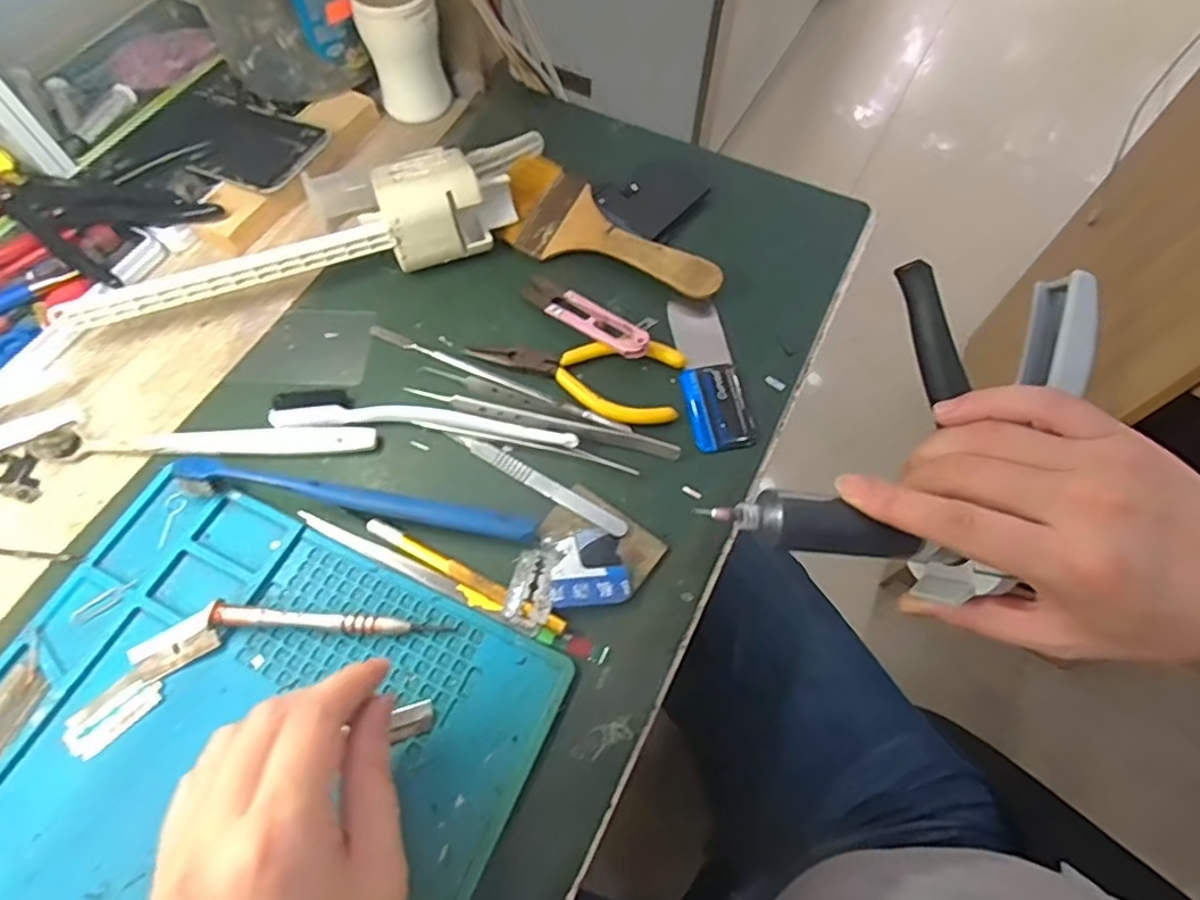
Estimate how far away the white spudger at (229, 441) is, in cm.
36.2
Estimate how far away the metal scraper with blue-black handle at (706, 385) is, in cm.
38.3
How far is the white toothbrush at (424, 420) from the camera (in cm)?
36.2
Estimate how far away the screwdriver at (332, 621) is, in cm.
31.3
